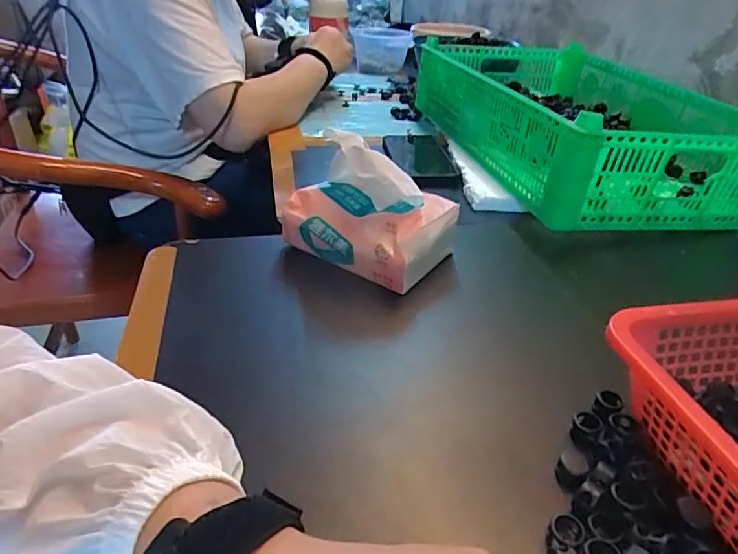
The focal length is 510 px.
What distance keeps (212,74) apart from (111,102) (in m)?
0.211

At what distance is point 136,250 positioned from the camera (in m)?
0.969

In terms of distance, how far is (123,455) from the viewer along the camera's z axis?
205mm

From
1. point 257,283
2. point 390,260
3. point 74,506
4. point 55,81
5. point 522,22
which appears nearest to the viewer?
point 74,506

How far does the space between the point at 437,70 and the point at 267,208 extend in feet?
1.130

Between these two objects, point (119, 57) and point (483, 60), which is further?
point (483, 60)

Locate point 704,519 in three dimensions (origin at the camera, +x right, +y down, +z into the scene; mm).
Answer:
(161, 117, 245)

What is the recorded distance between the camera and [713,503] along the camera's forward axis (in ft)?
0.805

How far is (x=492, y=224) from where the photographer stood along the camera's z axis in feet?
1.808

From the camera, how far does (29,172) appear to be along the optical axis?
68.3cm

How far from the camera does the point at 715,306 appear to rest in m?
0.302

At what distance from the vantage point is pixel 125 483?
0.648 ft

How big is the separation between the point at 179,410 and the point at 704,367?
0.304 m

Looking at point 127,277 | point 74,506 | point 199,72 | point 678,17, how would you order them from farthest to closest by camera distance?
point 127,277, point 678,17, point 199,72, point 74,506

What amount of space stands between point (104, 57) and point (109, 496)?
28.50 inches

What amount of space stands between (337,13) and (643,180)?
2.658ft

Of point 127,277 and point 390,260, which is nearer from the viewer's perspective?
point 390,260

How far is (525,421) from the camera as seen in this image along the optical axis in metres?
0.507

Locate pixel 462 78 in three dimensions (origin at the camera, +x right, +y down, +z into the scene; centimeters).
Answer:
(12.3, -26.1, 66.9)

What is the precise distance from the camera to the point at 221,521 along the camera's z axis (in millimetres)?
176

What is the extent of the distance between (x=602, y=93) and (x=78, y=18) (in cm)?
78.0

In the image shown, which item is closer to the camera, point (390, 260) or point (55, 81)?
point (390, 260)

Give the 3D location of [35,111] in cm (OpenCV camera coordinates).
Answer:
(-113.8, -56.5, 173.9)
